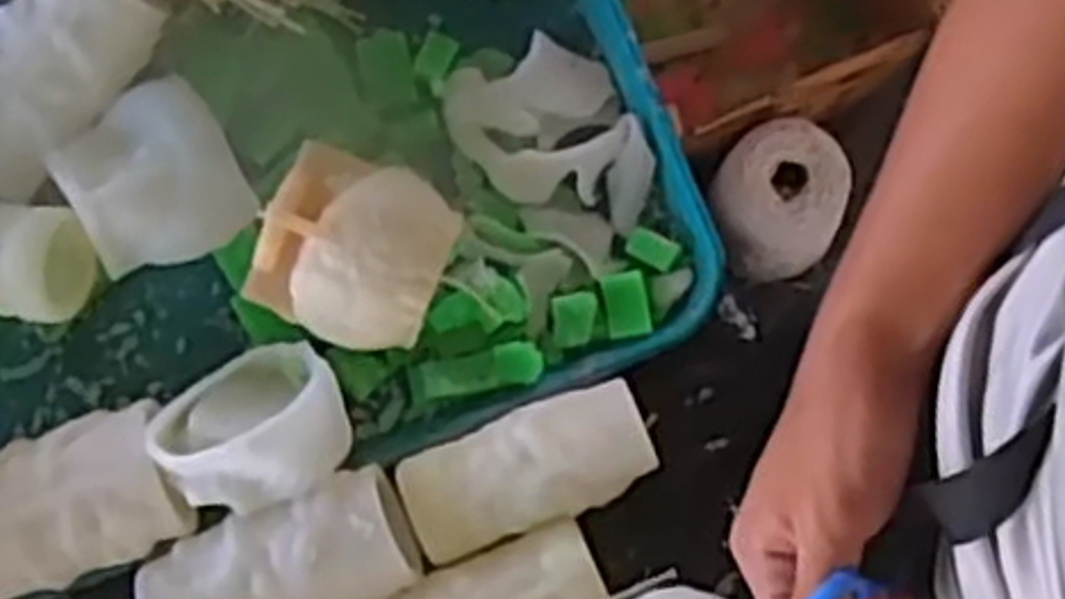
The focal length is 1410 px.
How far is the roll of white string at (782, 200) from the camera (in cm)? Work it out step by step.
Edges: (781, 117), (781, 282)
Physical size ≈ 15.1 cm
Apparent size = 282 - 117 = 165 px
Depth = focal length · physical size / apparent size = 1410 · 15.1 / 165 = 129.0 cm
